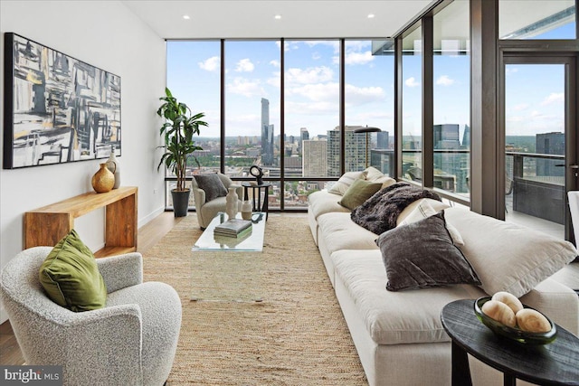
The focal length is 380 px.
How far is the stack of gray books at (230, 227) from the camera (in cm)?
314.3
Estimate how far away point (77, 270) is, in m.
1.598
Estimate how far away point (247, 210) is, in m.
3.588
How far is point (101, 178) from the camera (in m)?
3.859
